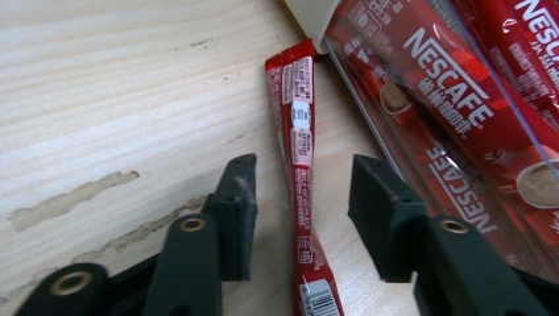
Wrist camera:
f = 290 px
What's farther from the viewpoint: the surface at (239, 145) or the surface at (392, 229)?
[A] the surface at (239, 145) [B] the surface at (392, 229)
[A]
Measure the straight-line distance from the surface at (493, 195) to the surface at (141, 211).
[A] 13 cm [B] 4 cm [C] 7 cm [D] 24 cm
[A]
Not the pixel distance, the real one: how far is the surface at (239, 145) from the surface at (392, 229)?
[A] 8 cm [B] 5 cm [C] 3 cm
[A]
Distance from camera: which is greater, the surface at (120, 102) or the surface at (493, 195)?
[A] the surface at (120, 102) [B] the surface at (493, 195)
[A]
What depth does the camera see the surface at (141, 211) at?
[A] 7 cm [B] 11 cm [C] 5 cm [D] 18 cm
[B]
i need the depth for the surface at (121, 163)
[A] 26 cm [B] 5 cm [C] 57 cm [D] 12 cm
[D]
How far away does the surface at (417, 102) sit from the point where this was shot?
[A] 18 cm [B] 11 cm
[B]
